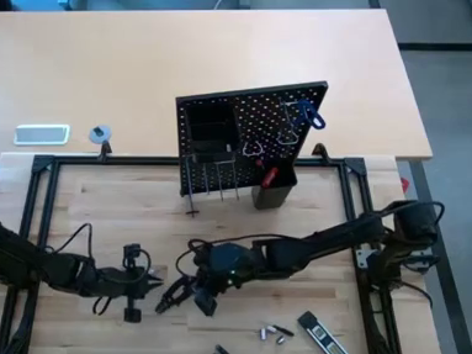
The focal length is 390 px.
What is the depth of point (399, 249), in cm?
68.8
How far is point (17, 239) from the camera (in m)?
0.74
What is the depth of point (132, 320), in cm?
89.2
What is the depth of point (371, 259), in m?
0.91
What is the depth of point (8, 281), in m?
0.91
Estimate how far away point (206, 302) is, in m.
0.80
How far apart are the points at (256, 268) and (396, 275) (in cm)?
35.5
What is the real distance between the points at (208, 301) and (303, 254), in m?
0.21
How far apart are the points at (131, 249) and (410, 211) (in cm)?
57.5
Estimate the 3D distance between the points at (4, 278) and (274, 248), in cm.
61.6
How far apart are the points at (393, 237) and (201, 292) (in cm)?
37.3
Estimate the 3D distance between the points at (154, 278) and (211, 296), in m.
0.19
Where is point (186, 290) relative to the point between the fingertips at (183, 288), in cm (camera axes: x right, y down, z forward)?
0.9, 0.3, -1.4
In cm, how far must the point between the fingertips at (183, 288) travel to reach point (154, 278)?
7.7
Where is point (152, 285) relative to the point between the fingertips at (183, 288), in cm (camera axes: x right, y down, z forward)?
-7.4, -0.2, 2.0
